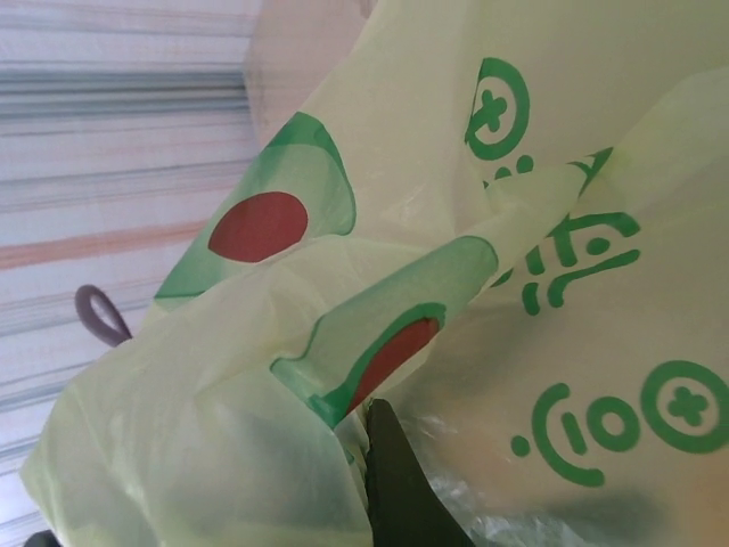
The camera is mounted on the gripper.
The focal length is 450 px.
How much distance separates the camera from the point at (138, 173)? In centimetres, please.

76.7 cm

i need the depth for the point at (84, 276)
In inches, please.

28.9 in

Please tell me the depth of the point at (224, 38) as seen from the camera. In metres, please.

0.695 m

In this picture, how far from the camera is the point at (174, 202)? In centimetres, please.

78.8 cm

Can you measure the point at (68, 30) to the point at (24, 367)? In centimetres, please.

50.7 cm

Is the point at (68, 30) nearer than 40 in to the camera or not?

yes

